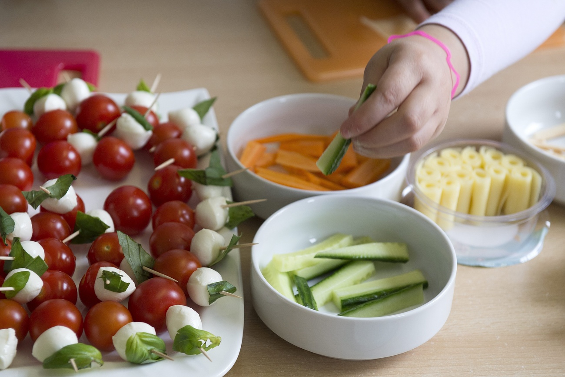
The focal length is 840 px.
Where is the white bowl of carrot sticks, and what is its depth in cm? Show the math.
Location: (297, 151)
Edges: (226, 141), (404, 173)
Size in pixels = √((404 - 226)² + (173 - 141)²) = 181 px
True size ≈ 15.0 cm
Distance from the camera = focal length · true size / size in pixels = 840 · 15.0 / 181 = 69.6 cm
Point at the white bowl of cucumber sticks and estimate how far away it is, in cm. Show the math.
Location: (352, 279)
Edges: (252, 265), (452, 286)
Size in pixels = √((452 - 252)² + (286 - 265)²) = 201 px
True size ≈ 13.9 cm
Distance from the camera = focal length · true size / size in pixels = 840 · 13.9 / 201 = 58.1 cm
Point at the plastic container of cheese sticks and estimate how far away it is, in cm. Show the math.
Location: (482, 199)
Edges: (411, 158), (544, 235)
Size in pixels = √((544 - 411)² + (235 - 158)²) = 154 px
True size ≈ 11.9 cm
Distance from the camera = focal length · true size / size in pixels = 840 · 11.9 / 154 = 64.9 cm
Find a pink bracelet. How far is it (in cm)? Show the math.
Location: (438, 44)
Edges: (410, 32), (459, 75)
Size in pixels = √((459 - 410)² + (75 - 32)²) = 65 px
True size ≈ 5.0 cm
Distance from the camera = focal length · true size / size in pixels = 840 · 5.0 / 65 = 64.6 cm
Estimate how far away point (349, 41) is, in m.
0.920
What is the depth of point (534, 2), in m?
0.721
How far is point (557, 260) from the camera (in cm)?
62.9
